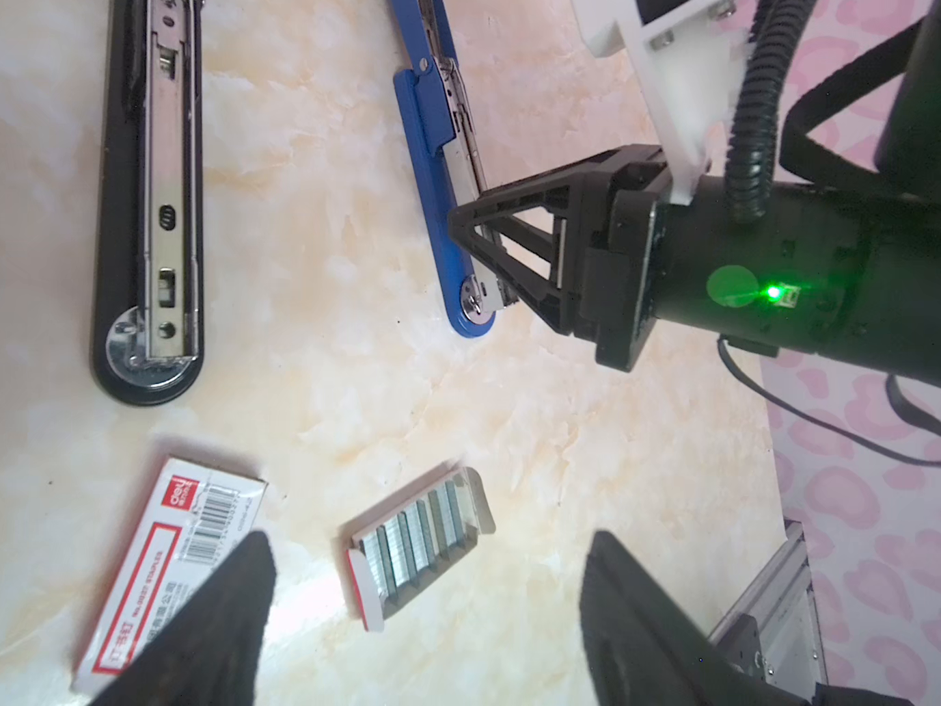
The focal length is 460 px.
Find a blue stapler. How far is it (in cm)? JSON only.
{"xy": [431, 102], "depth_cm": 26.2}
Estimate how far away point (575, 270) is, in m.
0.184
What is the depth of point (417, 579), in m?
0.234
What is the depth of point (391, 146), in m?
0.264
